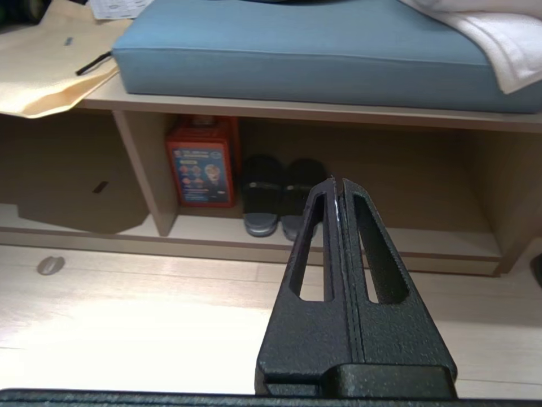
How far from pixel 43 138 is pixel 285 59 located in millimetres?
925

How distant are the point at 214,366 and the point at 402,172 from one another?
0.689 meters

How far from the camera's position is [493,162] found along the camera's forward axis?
0.863 m

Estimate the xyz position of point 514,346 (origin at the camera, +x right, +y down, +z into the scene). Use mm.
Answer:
(516, 304, 726)

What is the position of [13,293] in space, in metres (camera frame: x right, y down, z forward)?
(-0.582, 0.204, 0.886)

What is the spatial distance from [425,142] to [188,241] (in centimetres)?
75.2

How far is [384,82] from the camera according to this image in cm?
58.2

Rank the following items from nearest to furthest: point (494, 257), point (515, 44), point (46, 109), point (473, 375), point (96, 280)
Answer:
1. point (515, 44)
2. point (46, 109)
3. point (473, 375)
4. point (494, 257)
5. point (96, 280)

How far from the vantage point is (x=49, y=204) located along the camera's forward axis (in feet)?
3.219

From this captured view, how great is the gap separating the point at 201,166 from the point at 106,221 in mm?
281

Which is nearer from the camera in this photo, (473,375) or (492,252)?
(473,375)

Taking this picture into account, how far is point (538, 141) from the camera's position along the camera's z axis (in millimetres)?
683

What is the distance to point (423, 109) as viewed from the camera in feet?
1.971

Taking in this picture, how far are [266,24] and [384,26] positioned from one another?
0.654ft

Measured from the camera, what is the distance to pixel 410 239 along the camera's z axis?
2.779ft

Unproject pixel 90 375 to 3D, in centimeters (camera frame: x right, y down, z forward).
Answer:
(-34.8, 33.4, 74.2)

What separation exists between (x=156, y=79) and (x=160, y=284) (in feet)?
1.549

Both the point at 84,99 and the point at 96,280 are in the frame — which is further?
the point at 96,280

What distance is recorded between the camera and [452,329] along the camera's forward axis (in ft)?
2.496

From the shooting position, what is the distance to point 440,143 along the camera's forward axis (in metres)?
1.088

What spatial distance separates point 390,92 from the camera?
59.2 cm

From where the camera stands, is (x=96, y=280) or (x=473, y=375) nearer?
(x=473, y=375)

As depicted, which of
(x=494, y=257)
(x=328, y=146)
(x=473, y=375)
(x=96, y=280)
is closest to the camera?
(x=473, y=375)
